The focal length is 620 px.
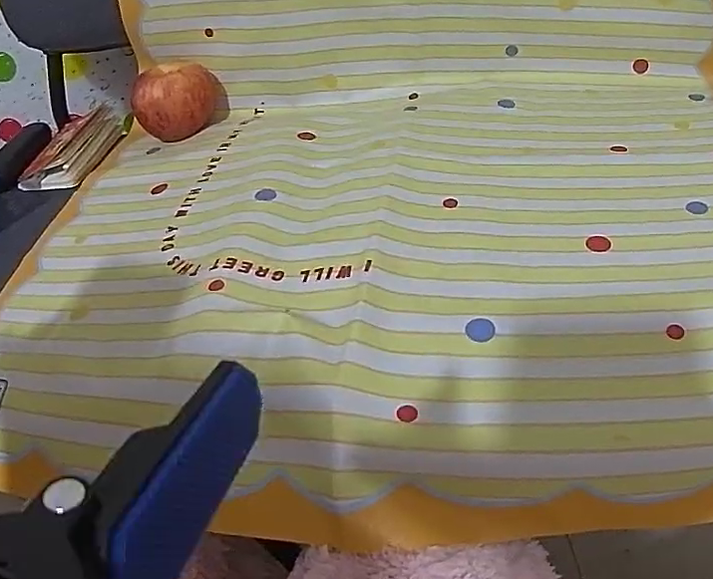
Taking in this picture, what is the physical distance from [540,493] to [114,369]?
23.4 centimetres

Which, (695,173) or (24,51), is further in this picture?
(24,51)

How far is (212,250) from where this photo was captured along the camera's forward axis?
383 millimetres

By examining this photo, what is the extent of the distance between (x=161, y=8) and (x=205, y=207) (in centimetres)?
23.7

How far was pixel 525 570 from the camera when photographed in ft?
0.89

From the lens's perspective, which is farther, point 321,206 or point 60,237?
point 60,237

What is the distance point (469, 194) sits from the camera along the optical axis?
0.39 metres

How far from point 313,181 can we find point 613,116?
0.811 feet

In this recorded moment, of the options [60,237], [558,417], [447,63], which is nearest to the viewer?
[558,417]

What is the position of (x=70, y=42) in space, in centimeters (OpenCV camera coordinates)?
(-31.7, -24.0, 56.5)

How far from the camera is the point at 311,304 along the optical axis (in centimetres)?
33.7

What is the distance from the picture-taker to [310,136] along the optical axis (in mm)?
489

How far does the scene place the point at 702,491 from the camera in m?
0.25

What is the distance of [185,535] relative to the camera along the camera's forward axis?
0.287 ft

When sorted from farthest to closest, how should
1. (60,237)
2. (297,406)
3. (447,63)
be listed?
1. (447,63)
2. (60,237)
3. (297,406)

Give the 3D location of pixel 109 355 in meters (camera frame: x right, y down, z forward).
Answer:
(-0.146, 0.042, 0.340)

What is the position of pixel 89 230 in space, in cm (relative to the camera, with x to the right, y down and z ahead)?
(-21.3, -3.8, 45.2)

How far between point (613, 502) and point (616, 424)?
0.130 feet

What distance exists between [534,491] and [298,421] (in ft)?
0.37

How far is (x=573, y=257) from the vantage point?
1.107 feet

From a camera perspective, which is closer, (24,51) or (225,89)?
(225,89)

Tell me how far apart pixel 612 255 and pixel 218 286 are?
228 millimetres

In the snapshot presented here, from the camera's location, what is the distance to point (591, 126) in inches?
17.52
